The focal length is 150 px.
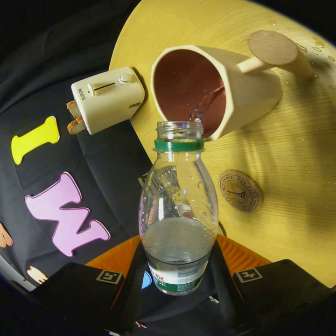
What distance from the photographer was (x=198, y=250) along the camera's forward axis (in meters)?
0.088

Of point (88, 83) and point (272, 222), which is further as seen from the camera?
point (88, 83)

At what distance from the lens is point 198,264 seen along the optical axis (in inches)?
3.57

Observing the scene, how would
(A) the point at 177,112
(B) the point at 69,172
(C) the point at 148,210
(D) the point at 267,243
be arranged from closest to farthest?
1. (C) the point at 148,210
2. (A) the point at 177,112
3. (D) the point at 267,243
4. (B) the point at 69,172

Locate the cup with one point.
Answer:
(213,88)

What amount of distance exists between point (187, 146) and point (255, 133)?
126 millimetres

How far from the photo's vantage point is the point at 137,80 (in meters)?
0.280

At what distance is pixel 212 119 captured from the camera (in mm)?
110

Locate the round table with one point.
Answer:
(321, 154)

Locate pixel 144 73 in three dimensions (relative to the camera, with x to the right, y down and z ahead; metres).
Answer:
(-0.059, -0.241, 0.275)

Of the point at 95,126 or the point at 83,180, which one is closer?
the point at 95,126

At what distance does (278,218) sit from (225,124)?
212 millimetres

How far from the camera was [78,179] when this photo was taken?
1.745 feet

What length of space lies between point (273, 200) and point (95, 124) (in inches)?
15.80

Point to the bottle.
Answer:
[179,210]

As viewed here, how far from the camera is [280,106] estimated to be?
10.8 centimetres

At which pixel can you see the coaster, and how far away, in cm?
(240, 191), 23.7 cm

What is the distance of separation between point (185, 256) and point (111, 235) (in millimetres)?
562

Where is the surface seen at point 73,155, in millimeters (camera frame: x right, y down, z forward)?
(-392, -64, 540)

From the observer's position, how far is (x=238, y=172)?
22.0cm

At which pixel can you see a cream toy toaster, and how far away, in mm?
[108,99], 264 mm

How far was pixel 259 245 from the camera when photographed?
0.858ft
